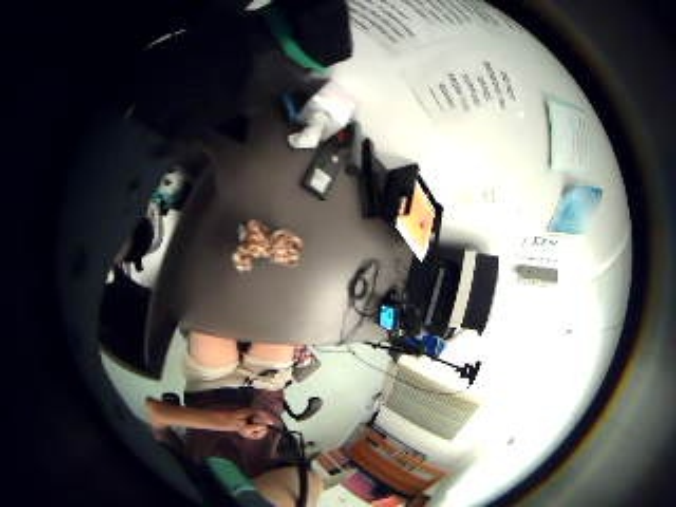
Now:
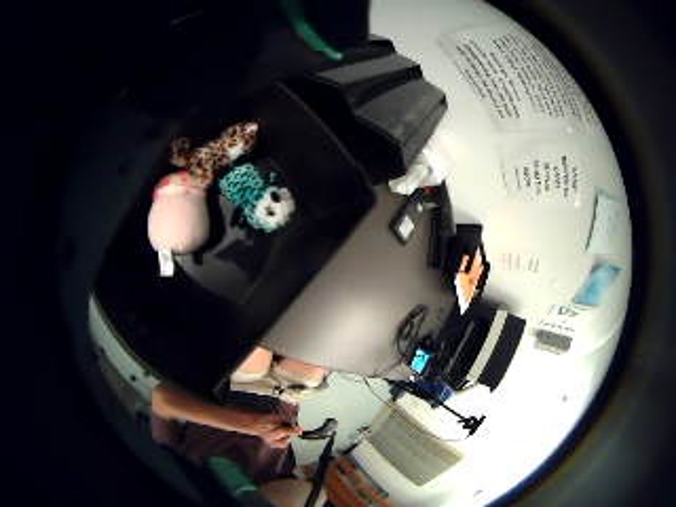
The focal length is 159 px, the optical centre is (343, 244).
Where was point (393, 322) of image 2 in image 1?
[343, 281]
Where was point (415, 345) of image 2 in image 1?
[377, 302]
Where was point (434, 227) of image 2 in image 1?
[362, 175]
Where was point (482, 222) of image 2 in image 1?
[417, 160]
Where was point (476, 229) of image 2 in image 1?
[411, 169]
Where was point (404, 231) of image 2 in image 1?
[319, 185]
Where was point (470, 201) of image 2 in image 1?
[394, 140]
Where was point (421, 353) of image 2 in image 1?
[386, 309]
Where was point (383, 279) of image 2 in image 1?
[312, 241]
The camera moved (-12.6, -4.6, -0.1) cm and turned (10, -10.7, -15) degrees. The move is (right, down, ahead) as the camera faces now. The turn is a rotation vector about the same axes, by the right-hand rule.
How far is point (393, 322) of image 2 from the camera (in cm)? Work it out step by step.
Same point in image 1: (343, 281)
Lens distortion: too large to triangulate
Estimated depth: about 47.5 cm
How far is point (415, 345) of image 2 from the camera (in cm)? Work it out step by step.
Same point in image 1: (377, 302)
Lens distortion: too large to triangulate
Estimated depth: about 53.7 cm
